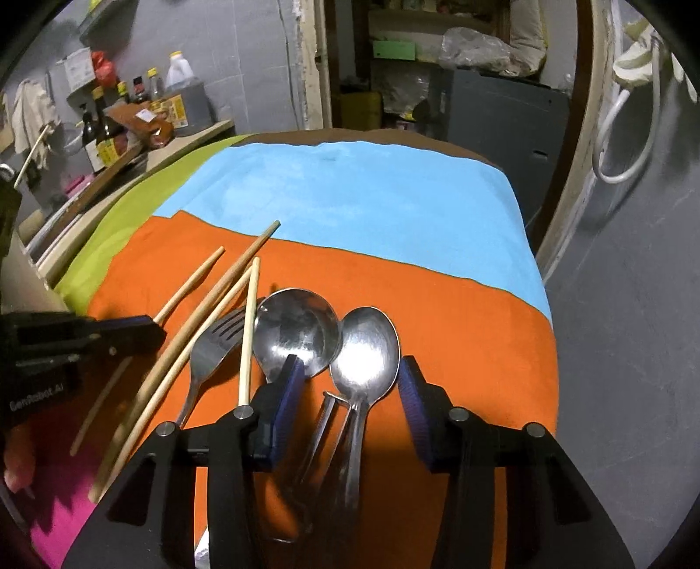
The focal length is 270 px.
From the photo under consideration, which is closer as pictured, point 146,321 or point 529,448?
point 529,448

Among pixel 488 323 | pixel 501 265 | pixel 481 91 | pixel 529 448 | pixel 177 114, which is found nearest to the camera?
pixel 529 448

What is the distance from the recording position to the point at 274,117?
0.553 meters

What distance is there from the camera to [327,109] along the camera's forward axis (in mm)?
554

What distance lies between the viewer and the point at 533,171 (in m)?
0.787

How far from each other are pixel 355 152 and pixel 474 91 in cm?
76.0

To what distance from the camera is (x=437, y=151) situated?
0.864 ft

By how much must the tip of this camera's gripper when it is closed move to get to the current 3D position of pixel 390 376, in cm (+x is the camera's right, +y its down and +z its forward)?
(1.8, 0.1, -1.6)

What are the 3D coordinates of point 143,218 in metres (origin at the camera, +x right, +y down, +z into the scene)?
(-0.217, -0.078, 0.217)

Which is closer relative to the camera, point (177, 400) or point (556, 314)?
point (177, 400)

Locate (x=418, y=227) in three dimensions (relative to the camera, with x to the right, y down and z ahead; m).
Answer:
(0.049, -0.044, 0.175)

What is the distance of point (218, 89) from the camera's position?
49.0cm

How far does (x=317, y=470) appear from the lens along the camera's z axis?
93mm

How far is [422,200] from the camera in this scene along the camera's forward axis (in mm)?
195

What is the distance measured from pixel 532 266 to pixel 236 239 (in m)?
0.215

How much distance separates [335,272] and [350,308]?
0.092 feet

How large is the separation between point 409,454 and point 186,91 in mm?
758

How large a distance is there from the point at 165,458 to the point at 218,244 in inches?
6.38

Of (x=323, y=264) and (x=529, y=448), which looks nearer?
(x=529, y=448)

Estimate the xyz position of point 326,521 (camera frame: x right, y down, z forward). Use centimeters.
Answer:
(-0.8, 9.0, 7.7)

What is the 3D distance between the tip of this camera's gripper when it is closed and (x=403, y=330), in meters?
0.032

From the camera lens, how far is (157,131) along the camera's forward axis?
0.462 meters

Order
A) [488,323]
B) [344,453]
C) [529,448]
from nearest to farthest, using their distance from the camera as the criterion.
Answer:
[529,448]
[344,453]
[488,323]

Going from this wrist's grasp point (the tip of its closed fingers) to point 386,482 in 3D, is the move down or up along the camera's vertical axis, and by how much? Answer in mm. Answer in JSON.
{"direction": "down", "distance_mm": 40}

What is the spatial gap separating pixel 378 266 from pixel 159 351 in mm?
144

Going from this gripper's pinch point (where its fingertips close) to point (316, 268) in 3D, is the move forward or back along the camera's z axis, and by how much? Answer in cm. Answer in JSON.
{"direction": "forward", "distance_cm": 3.1}

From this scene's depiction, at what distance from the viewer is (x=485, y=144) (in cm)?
76.8
